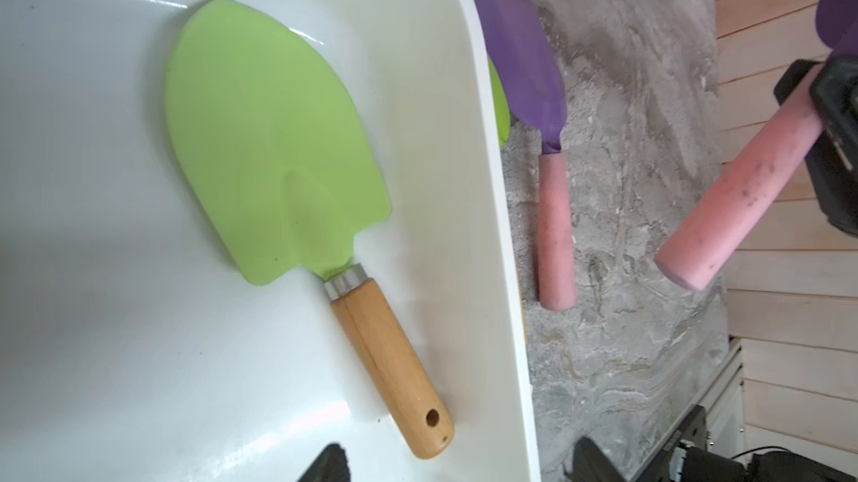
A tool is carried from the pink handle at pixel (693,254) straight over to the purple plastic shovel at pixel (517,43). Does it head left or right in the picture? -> left
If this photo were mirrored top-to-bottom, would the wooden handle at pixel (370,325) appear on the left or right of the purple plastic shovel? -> left
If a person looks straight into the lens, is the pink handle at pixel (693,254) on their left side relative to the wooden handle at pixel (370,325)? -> yes
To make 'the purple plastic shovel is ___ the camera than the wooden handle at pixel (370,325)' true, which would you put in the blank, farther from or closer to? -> farther from
